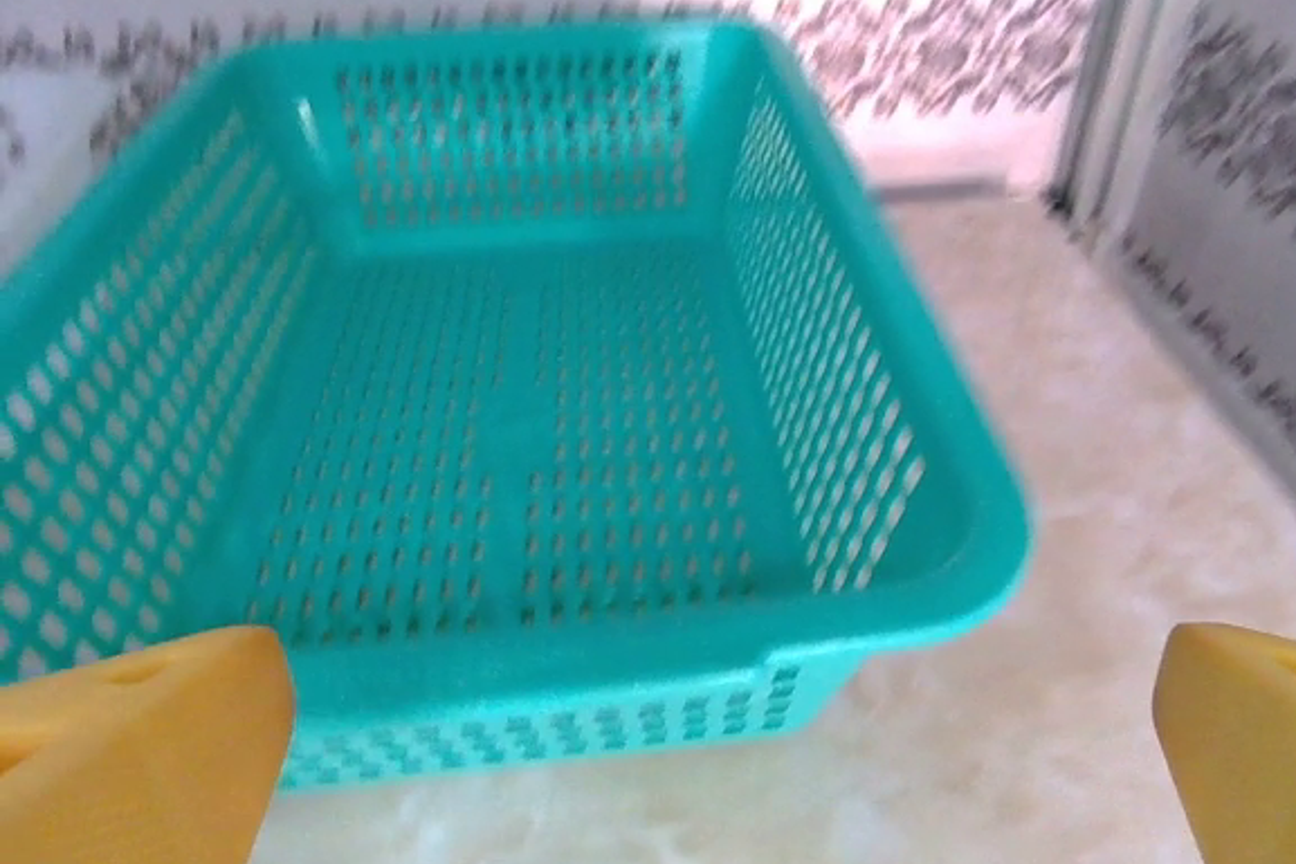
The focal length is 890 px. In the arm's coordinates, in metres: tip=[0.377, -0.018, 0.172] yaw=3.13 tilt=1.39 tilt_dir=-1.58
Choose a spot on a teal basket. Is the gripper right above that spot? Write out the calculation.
Teal basket: at (502, 362)
Going straight down, the gripper lands: below the image
Error right in the image ≈ -0.096 m
Error up in the image ≈ 0.250 m
Image right, in the arm's axes = (cos(yaw), sin(yaw)) = (cos(3.13), sin(3.13)) = (-1.000, 0.012)
Image up, in the arm's axes = (-sin(yaw), cos(yaw)) = (-0.012, -1.000)
Move = error right · image right + error up · image up = -0.096 · (-1.000, 0.012) + 0.250 · (-0.012, -1.000) = (0.093, -0.251) m
Target = tip + move = (0.377, -0.018) + (0.093, -0.251) = (0.470, -0.269) m
Length of the move = √(0.093² + (-0.251)²) = 0.268 m
Lined up (within 0.02 m)? 0.268 ≥ 0.02, so no
